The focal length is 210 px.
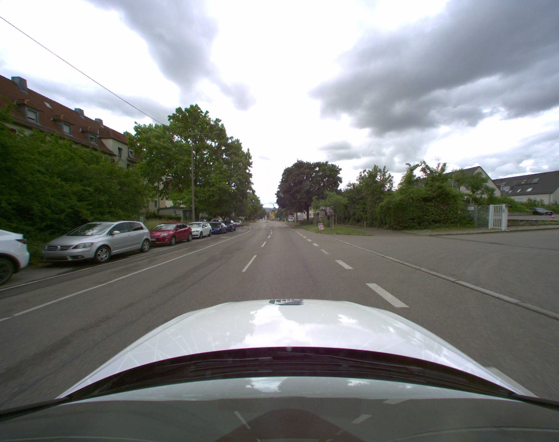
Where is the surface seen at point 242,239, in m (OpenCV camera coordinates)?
(-3.54, 1.62, 17.92)

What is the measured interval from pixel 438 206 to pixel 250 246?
17.5m

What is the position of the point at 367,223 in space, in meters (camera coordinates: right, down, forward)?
(10.84, 0.48, 27.05)

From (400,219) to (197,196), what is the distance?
24468 mm

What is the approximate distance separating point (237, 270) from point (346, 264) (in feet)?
11.9

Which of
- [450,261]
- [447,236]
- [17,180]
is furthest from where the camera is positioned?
[447,236]

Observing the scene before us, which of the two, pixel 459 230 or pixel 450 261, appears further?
pixel 459 230

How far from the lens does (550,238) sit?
38.0ft

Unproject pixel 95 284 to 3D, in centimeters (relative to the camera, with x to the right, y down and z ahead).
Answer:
(-471, 160, 525)

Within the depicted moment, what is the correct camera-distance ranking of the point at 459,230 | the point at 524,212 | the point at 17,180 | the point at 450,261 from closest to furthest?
the point at 450,261, the point at 17,180, the point at 459,230, the point at 524,212

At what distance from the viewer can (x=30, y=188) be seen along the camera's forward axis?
7635 millimetres

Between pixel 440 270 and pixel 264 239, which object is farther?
pixel 264 239

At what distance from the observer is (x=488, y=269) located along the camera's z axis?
587 cm

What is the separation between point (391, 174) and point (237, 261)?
20917 mm

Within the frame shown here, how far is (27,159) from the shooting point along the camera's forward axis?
306 inches

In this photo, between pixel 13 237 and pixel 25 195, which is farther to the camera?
pixel 25 195

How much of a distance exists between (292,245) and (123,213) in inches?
438

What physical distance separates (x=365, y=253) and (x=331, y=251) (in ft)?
5.02

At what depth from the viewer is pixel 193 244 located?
13.9 meters

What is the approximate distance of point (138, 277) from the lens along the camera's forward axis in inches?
231

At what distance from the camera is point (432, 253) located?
8629 millimetres

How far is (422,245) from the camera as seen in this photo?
11003 mm

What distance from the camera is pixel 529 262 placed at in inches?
256
